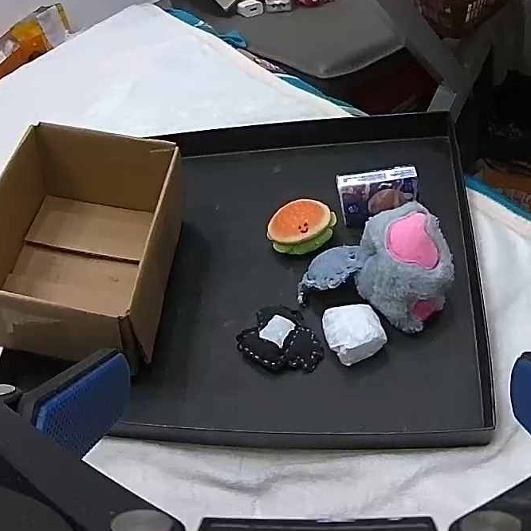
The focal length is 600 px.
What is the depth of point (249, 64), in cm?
81.1
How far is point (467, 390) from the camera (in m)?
0.44
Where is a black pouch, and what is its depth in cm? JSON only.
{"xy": [279, 340], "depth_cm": 47.5}
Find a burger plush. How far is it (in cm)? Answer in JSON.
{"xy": [300, 225], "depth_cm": 54.5}
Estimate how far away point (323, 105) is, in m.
0.71
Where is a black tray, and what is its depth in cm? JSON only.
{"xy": [470, 290], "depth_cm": 50.5}
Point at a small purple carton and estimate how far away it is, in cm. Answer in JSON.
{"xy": [376, 189], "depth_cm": 54.2}
